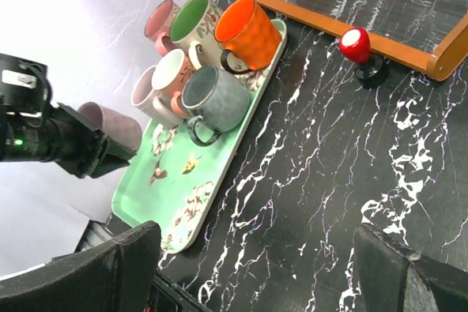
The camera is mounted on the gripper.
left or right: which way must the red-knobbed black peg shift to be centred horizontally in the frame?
left

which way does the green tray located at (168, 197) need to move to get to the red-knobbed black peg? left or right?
right

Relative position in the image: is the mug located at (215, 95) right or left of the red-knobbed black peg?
left

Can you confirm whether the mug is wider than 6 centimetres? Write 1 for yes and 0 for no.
1

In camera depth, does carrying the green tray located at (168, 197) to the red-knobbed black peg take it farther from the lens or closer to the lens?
closer

